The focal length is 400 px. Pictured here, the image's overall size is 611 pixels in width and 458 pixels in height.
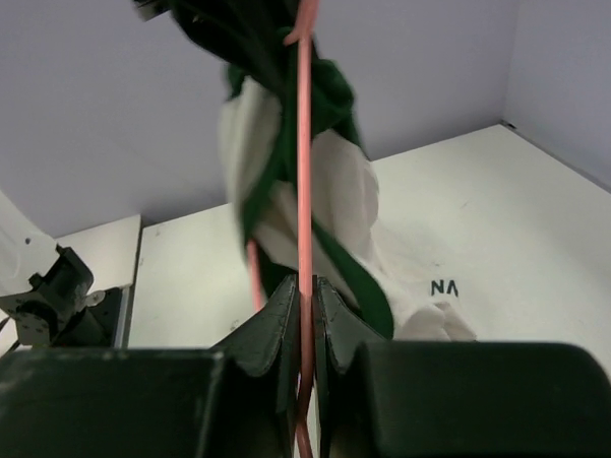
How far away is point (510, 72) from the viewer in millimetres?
740

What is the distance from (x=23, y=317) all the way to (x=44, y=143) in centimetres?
32.3

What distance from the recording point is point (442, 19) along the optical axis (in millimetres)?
659

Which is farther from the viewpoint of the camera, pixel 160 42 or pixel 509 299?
pixel 160 42

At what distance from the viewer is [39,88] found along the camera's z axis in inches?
22.56

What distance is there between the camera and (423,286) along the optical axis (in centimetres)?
50.1

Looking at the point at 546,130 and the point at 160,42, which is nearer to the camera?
the point at 160,42

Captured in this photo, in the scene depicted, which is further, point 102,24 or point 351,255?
point 102,24

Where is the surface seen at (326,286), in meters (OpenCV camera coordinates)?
(0.007, 0.018, 0.128)

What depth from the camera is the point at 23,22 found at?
0.52 metres

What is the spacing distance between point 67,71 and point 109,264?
0.29 metres

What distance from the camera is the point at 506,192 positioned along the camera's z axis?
61.3cm

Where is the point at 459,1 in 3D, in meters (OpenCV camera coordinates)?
(0.251, -0.372, 0.647)

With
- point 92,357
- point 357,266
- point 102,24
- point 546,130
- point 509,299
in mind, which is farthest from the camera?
point 546,130

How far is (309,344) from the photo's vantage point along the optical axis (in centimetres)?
11.2

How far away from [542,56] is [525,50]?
4.3cm

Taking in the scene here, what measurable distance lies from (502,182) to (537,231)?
0.397 ft

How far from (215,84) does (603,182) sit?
615mm

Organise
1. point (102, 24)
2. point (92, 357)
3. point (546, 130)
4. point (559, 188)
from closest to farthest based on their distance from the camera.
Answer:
point (92, 357) → point (102, 24) → point (559, 188) → point (546, 130)

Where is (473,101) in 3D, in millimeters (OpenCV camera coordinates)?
(323, -246, 765)

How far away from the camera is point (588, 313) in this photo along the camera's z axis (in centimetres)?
43.2

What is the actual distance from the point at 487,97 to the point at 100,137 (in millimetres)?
702

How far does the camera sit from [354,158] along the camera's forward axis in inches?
8.77
